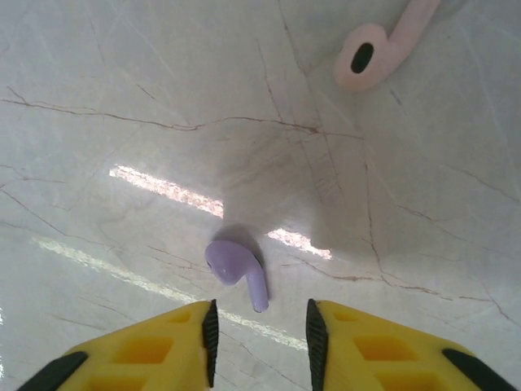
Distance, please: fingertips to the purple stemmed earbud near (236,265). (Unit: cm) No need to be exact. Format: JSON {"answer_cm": 2}
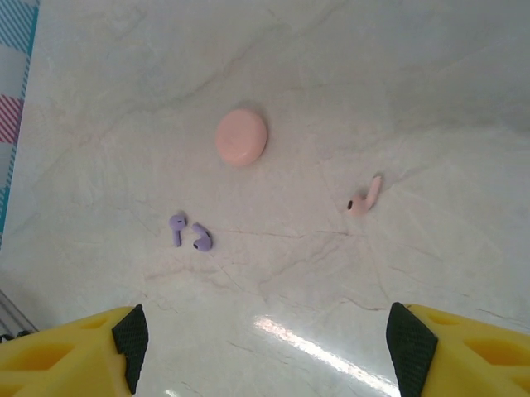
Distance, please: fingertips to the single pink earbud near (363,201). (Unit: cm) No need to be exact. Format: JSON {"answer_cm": 15}
